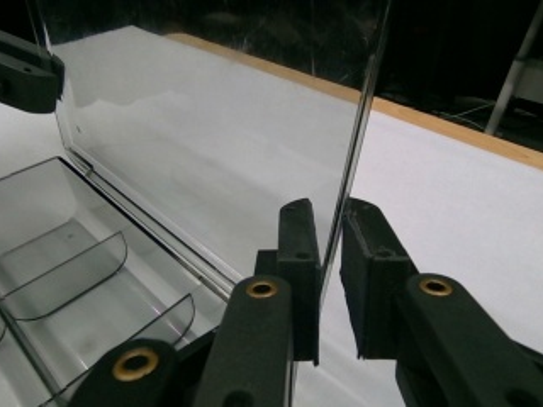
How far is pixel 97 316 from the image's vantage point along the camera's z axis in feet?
0.616

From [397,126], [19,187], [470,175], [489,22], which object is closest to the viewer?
[19,187]

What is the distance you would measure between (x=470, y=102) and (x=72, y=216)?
6.597 feet

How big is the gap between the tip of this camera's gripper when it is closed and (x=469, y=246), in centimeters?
15.4

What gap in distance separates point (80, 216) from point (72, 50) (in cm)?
10.0

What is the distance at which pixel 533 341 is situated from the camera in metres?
0.172

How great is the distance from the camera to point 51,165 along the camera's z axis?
0.215 metres

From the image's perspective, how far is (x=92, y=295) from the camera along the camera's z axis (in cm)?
19.7

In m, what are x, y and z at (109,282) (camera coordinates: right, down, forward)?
(-0.086, 0.042, 0.203)

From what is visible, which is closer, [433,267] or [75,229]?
[433,267]

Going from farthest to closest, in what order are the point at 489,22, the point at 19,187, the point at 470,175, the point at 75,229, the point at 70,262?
the point at 489,22 → the point at 470,175 → the point at 75,229 → the point at 19,187 → the point at 70,262

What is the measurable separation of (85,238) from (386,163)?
0.218 m

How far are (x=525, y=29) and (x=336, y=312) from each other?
1758 millimetres

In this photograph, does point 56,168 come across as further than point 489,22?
No

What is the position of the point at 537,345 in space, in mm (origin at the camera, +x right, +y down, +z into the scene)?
(130, 70, 171)

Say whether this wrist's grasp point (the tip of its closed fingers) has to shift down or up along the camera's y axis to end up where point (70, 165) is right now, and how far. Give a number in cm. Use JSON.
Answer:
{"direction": "up", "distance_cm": 2.8}

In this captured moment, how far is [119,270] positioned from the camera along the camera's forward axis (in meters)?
0.208

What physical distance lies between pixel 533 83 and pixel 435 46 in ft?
1.340

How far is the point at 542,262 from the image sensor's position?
0.211m

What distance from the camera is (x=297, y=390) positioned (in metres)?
0.158

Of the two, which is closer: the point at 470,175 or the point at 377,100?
the point at 470,175

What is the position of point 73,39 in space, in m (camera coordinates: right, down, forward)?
(-0.098, -0.082, 0.190)

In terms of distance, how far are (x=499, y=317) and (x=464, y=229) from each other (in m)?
0.066

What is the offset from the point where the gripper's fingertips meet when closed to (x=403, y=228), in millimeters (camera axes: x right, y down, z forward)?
(69, 9, 123)

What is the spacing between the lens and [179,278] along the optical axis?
20.3 centimetres

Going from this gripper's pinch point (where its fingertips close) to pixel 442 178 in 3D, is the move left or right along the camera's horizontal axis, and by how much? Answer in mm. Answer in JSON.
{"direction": "right", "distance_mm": 114}

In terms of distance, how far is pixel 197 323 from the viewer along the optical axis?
17.8 cm
